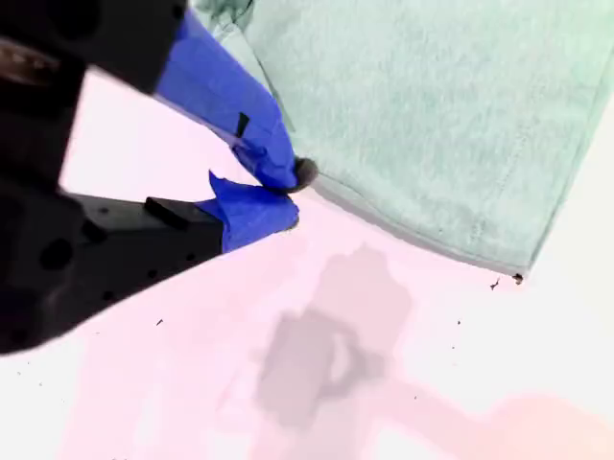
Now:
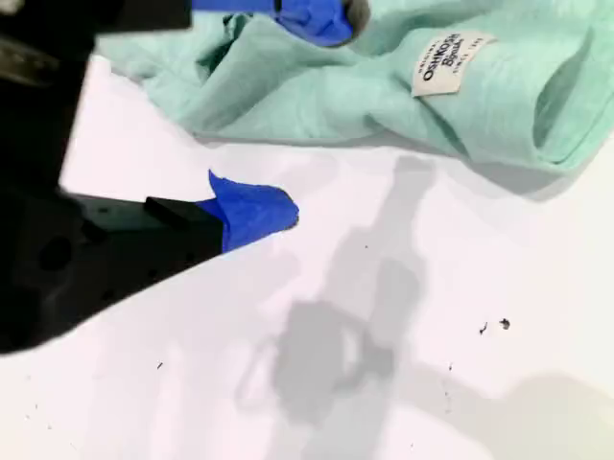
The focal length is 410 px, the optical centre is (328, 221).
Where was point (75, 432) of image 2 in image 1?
[63, 399]
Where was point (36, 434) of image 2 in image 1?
[22, 401]
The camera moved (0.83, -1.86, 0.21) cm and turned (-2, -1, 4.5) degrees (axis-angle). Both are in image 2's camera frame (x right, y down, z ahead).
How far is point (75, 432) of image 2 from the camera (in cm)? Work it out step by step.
In image 1: (63, 399)
Lens distortion: too large to triangulate
Depth ~ 23.0 cm
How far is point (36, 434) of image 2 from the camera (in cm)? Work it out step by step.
In image 1: (22, 401)
Lens distortion: too large to triangulate
Depth ~ 24.6 cm
